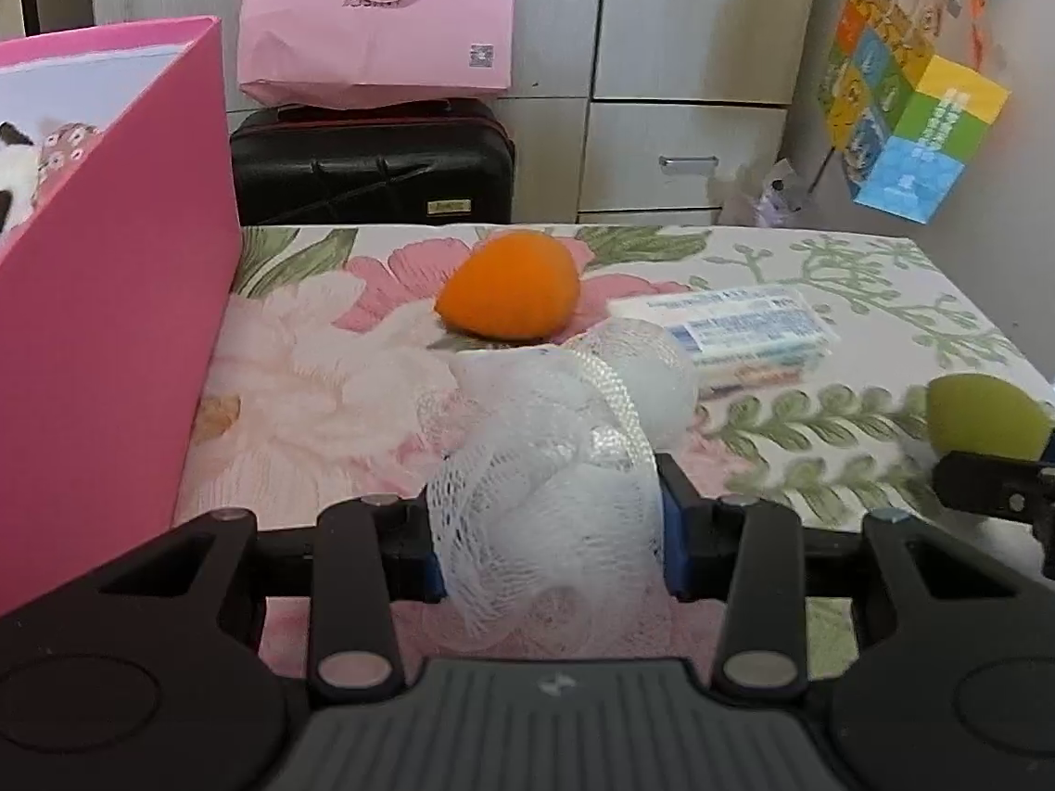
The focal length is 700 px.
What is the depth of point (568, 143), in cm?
101.1
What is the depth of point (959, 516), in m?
0.205
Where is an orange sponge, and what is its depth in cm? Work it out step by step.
Location: (516, 290)
Endpoints: (457, 269), (576, 303)
Size in the image = sqrt((576 - 457)^2 + (303 - 269)^2) = 124 px
True size ≈ 4.6 cm
Distance from the camera = focal length * true size / size in the image = 700 * 4.6 / 124 = 26.0 cm
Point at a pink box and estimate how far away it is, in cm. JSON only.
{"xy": [27, 457], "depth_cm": 9.6}
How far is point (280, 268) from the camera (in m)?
0.292
